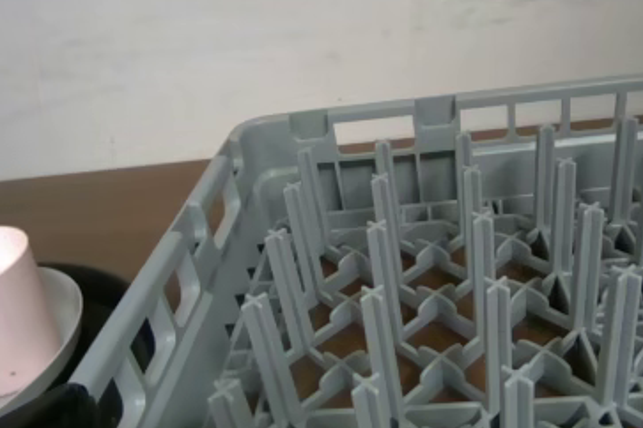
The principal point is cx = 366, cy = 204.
Along the camera axes (x right, y up, z forward), how far is the smooth tapered pale-pink cup from the camera in each direction? Give signed values in inches. -> (-8.3, -3.3, 13.0)
